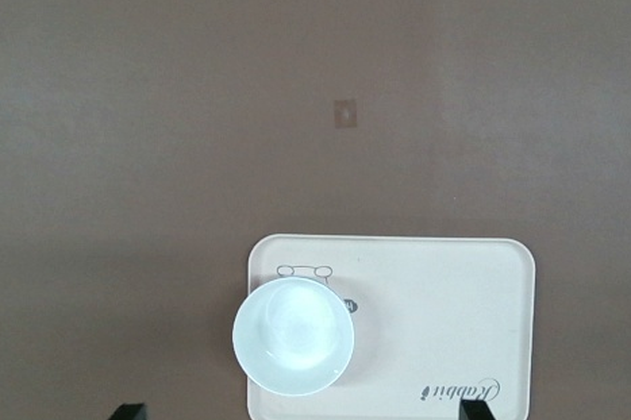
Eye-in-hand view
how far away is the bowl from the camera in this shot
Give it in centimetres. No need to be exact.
55 centimetres
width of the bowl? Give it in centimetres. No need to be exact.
12 centimetres
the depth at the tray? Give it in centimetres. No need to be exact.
57 centimetres
